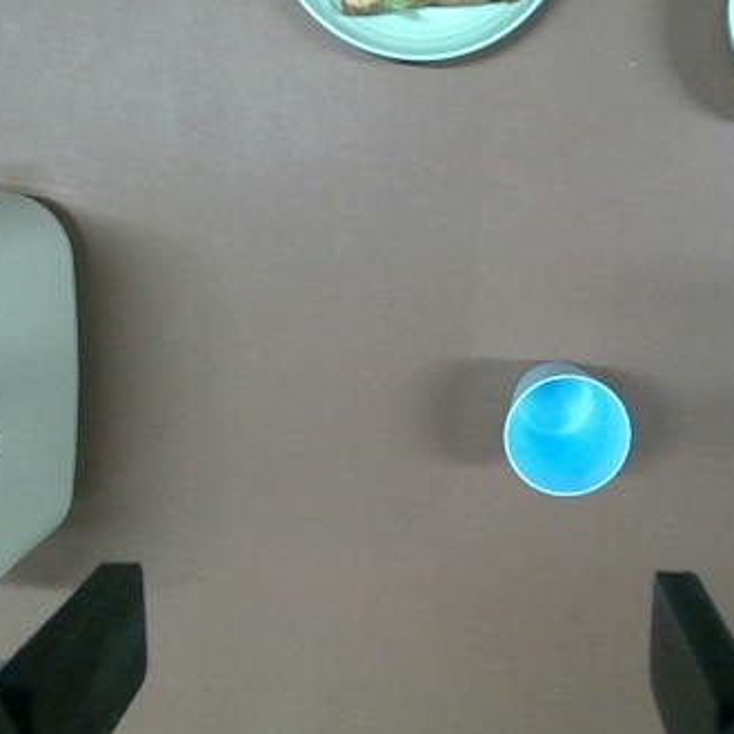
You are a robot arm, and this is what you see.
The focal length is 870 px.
Suppose the cup is slid to the left in the camera's view while the gripper stays still. Relative to the gripper, is the cup moving toward it or away from it? toward it
If you cut the picture in two and binned the half without the cup, which half, right or left, did you bin? left
